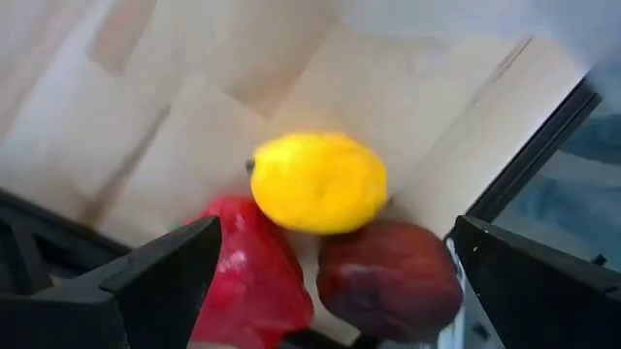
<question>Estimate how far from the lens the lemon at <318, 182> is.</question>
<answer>around 14.3 cm</answer>
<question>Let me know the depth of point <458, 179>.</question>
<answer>around 20.2 cm</answer>
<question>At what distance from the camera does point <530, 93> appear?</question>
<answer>around 19.0 cm</answer>
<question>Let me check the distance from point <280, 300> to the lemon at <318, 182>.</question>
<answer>around 6.2 cm</answer>
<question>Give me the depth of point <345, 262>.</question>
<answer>around 15.7 cm</answer>
